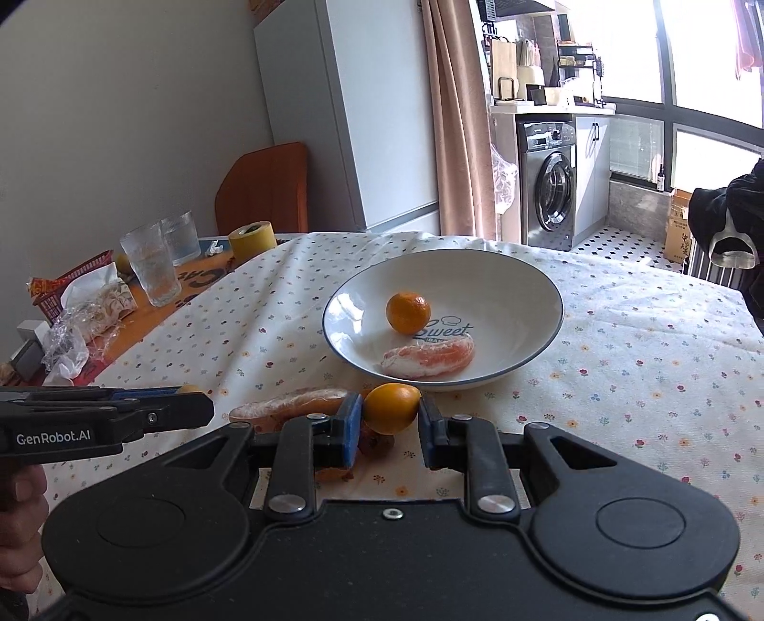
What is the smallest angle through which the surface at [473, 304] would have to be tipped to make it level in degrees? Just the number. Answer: 13
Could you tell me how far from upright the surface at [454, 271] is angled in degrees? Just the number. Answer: 54
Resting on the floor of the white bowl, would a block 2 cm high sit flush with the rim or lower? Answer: Yes
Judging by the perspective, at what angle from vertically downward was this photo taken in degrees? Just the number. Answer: 58
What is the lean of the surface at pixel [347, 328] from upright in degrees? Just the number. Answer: 45
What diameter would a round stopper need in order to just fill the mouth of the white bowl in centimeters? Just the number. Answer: 19
